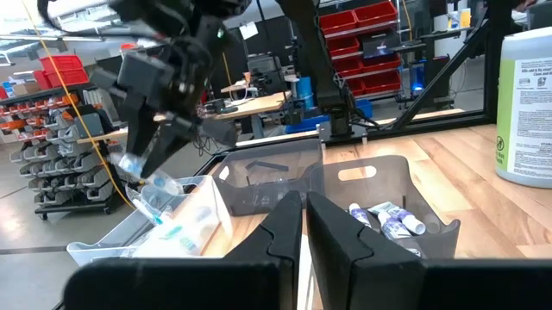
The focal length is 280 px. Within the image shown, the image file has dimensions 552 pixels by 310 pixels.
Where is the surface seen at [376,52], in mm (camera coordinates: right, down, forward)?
(1304, -1405, 3694)

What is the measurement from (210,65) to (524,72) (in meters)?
0.41

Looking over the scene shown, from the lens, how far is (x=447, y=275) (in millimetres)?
35

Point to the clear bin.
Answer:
(165,232)

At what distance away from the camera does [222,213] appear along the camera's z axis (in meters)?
0.50

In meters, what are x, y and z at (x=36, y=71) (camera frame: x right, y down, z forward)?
(-2.100, -0.746, 2.399)

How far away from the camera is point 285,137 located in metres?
0.89

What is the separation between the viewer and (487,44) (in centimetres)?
61.9

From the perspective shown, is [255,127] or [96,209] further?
[96,209]

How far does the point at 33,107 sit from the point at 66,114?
1.307 feet

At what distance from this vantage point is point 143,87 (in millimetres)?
285

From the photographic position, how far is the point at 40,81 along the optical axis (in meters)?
2.42

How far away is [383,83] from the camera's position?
395.5 cm

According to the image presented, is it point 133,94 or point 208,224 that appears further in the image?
point 208,224

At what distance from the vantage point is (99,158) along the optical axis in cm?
265.2

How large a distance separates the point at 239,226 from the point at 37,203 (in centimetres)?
360.2

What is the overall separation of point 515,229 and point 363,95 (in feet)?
12.67

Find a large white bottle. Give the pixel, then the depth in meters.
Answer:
[525,103], 0.376 meters

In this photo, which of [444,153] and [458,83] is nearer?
[444,153]
